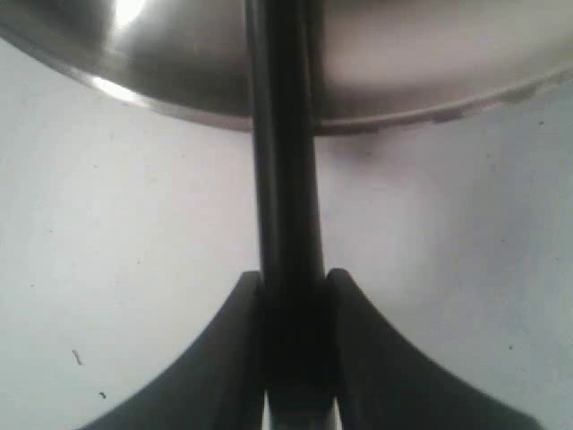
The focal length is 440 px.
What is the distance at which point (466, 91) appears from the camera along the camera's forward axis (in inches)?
4.23

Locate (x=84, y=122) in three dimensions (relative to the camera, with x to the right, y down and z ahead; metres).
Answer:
(-0.058, -0.021, 0.128)

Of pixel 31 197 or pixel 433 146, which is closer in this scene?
pixel 433 146

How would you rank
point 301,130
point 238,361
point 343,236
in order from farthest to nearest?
point 343,236 > point 301,130 > point 238,361

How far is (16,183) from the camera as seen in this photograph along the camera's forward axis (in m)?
0.14

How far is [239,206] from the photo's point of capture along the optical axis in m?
0.13

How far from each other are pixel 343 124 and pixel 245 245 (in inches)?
1.87

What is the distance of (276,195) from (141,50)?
5.1cm

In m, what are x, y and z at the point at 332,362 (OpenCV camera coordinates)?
(0.008, 0.028, 0.076)

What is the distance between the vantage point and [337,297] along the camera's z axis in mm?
96

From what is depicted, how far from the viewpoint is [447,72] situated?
10.6 centimetres

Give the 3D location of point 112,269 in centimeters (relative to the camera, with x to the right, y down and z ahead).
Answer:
(-5.7, 2.4, 14.6)

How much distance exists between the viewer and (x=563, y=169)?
110 mm

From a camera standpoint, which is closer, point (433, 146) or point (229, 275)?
point (433, 146)

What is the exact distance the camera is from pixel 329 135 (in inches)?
4.49

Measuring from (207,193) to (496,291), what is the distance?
87mm

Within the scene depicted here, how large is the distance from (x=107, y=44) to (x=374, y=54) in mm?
66

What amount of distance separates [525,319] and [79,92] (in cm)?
14.1

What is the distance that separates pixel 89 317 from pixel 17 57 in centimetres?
8.7

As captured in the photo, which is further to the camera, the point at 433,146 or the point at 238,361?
the point at 433,146

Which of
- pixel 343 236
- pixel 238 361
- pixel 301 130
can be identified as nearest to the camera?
pixel 238 361

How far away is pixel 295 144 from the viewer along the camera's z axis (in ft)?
0.33

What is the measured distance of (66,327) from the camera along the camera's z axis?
0.16 m
